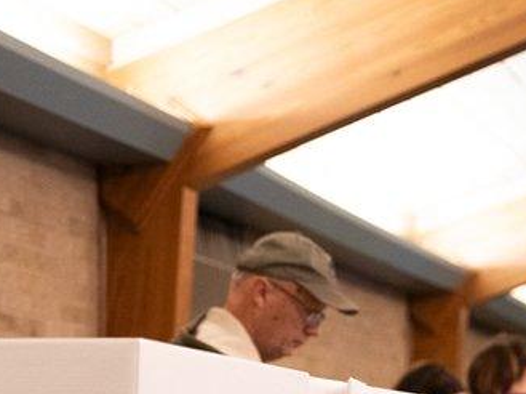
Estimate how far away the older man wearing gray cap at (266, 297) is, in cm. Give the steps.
Edge pixels: (174, 343), (325, 249)
True span: about 34.9 cm
Apparent span = sqrt((325 - 174)^2 + (343 - 249)^2) = 178 px
Focal length: about 1580 px
Depth = focal length * true span / apparent span = 1580 * 34.9 / 178 = 309.8 cm
